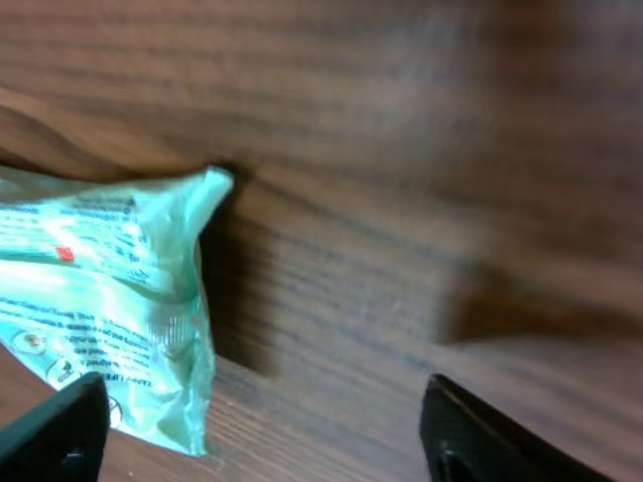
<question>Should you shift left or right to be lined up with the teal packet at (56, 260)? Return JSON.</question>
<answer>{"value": "left"}</answer>
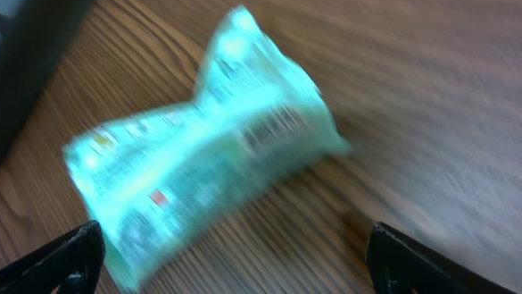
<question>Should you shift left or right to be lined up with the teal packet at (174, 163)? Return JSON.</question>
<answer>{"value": "left"}</answer>
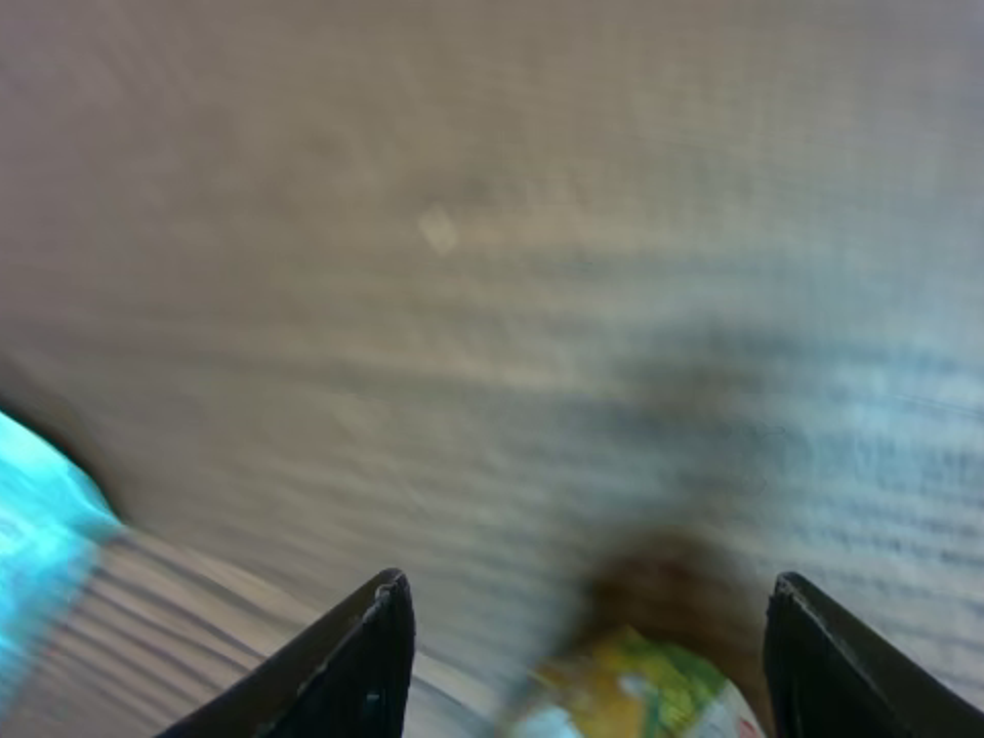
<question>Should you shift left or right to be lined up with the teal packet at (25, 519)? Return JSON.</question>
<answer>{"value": "left"}</answer>
